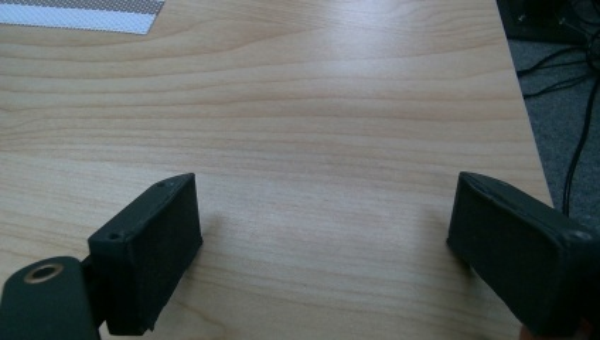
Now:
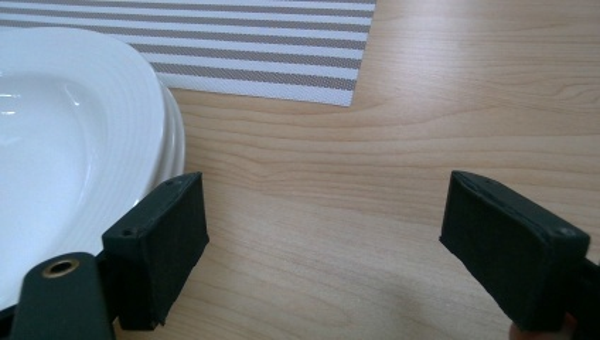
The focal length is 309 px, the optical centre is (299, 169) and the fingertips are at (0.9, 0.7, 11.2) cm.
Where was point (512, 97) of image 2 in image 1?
[342, 16]
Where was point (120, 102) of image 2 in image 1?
out of view
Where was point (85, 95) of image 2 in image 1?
out of view
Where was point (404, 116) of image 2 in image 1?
[209, 44]
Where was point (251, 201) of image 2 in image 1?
out of view
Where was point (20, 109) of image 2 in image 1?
out of view
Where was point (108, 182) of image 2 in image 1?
out of view
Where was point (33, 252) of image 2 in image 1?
out of view
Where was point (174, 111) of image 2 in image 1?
out of view
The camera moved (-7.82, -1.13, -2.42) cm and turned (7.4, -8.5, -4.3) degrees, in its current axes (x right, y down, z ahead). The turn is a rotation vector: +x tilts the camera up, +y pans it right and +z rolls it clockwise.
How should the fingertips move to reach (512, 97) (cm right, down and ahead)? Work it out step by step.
Same point in image 1: (342, 16)
Lens distortion: small
Without the rotation = (342, 16) rotated by (-7.4, 8.5, 4.3) degrees = (396, 64)
Parallax in x = 396 - 512 = -116 px
Pixels from centre = 396 - 299 = 97 px
Depth = (focal length · move right - pixels from centre · move ahead) / parallax = (309 · (-7.82) - 97 · (-2.42)) / (-116) = (-2416.38 - (-234.74)) / (-116) = -2181.64 / (-116) = 18.8 cm
Right of the camera ≈ 13.1 cm
Down from the camera ≈ -4.5 cm
From the fingertips = (right, down, depth) - fingertips = (13.1, -4.5, 18.8) - (0.9, 0.7, 11.2) = (12.2, -5.2, 7.6) cm
Would closing now pinch that exact spot? no
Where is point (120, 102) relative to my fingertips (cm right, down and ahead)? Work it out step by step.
Same point in image 1: out of view, so can't triangulate
Depth by eye ≈ 13.8 cm
Right of the camera = (x - centre x) · depth / focal length = (120 - 299) · 13.8 / 309 = -8.0 cm
Down from the camera = (y - centre y) · depth / focal length = (102 - 169) · 13.8 / 309 = -3.0 cm
From the fingertips = (right, down, depth) - fingertips = (-8.0, -3.0, 13.8) - (0.9, 0.7, 11.2) = (-8.9, -3.7, 2.6) cm
Would closing now pinch that exact spot? no
